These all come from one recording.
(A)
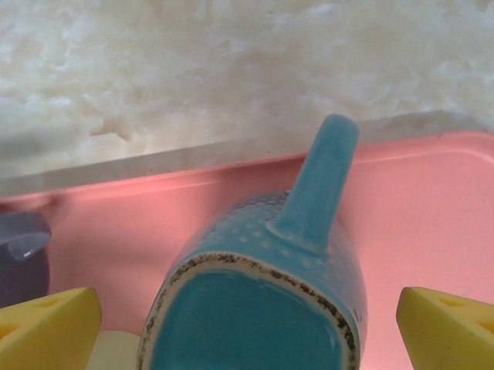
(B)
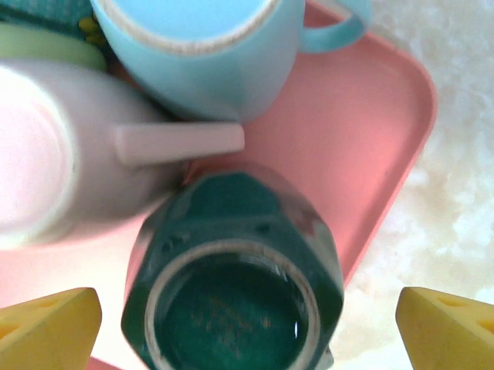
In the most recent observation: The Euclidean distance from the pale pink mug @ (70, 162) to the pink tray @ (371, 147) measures 165 millimetres.
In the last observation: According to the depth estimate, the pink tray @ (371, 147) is 189 millimetres from the camera.
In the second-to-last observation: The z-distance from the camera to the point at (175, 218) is 183 millimetres.
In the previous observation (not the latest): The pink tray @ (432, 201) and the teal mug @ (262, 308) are 131 millimetres apart.
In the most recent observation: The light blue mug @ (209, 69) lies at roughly 88 millimetres from the camera.
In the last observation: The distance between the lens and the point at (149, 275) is 83 millimetres.
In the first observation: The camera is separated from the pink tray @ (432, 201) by 158 millimetres.
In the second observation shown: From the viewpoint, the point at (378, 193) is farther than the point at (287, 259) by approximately 106 millimetres.
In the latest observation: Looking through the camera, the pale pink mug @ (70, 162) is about 85 millimetres away.
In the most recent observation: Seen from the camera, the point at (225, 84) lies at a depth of 101 millimetres.
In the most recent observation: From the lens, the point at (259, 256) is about 86 millimetres away.
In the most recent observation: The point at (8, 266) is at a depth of 192 millimetres.
